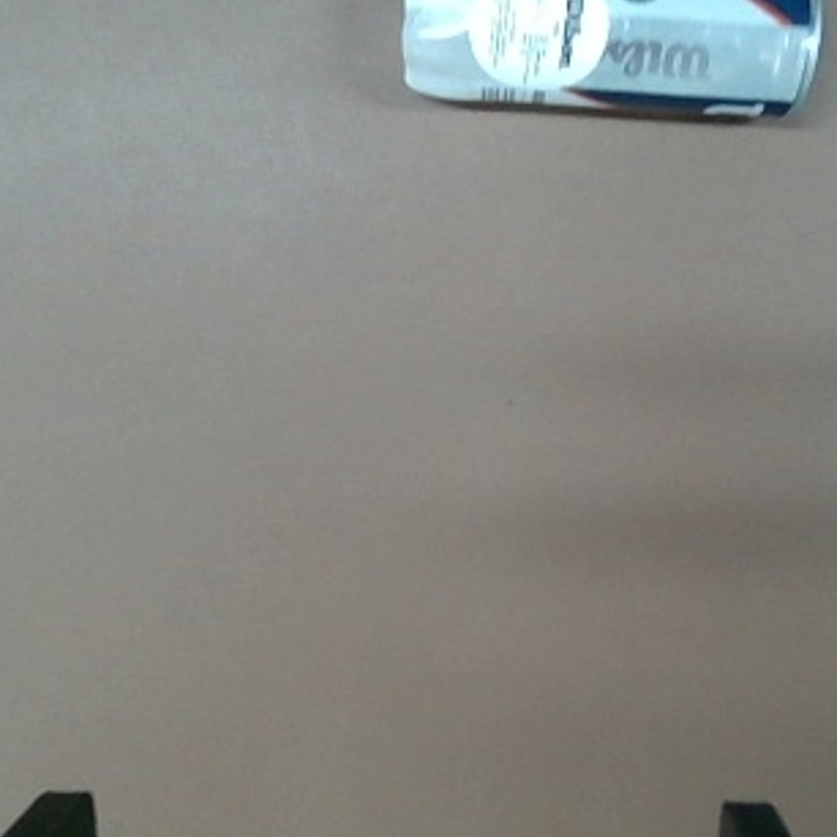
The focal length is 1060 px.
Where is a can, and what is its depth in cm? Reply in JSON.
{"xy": [503, 25], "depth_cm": 53.2}
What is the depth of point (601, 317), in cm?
63.5
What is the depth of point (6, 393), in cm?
64.7
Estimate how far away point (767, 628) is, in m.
0.677
